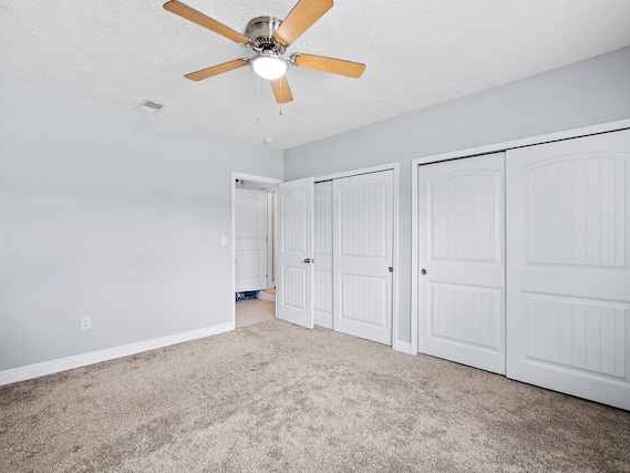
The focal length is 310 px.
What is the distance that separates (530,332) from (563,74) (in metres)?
2.08

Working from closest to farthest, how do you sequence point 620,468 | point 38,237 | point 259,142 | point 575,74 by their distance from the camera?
1. point 620,468
2. point 575,74
3. point 38,237
4. point 259,142

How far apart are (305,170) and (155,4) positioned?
9.14ft

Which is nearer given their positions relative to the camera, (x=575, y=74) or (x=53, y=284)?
(x=575, y=74)

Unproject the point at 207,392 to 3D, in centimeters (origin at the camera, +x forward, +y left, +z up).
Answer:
(248, 85, -125)

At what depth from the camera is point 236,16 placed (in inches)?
72.4

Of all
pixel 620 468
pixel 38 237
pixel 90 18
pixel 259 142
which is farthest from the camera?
pixel 259 142

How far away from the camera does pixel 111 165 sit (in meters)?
3.18

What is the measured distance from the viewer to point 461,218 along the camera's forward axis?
2.93 meters

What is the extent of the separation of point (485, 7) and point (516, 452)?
257 cm

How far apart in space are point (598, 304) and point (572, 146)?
47.2 inches

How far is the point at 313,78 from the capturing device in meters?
2.56

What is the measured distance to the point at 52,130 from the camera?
2.87m

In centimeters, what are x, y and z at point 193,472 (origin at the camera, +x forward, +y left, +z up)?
(163, 64, -124)

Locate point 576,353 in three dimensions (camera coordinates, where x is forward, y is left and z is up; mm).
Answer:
(2305, -2011, -902)

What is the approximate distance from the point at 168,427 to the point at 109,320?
1.63 metres

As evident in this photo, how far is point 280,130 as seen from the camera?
3.84m

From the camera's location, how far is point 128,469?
166cm

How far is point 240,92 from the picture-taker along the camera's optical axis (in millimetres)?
2839

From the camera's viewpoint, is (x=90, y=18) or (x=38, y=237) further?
(x=38, y=237)

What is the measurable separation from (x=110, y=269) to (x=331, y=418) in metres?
2.59

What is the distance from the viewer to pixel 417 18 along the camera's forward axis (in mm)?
1846

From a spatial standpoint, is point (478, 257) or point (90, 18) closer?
point (90, 18)
